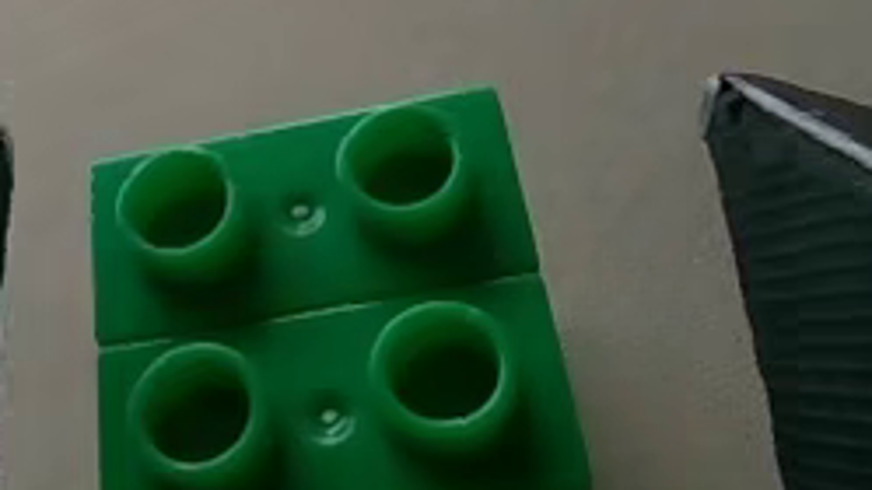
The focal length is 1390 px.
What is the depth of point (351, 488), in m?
0.091
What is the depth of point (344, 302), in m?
0.099
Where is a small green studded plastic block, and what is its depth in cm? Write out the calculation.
Position in the image: (337, 383)
Opposite edges: (100, 425), (565, 364)
Size in the image = √((565 - 100)² + (425 - 364)²) = 469 px
Physical size ≈ 3.2 cm
Distance = focal length × physical size / size in the image = 1390 × 3.2 / 469 = 9.5 cm
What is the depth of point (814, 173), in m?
0.092
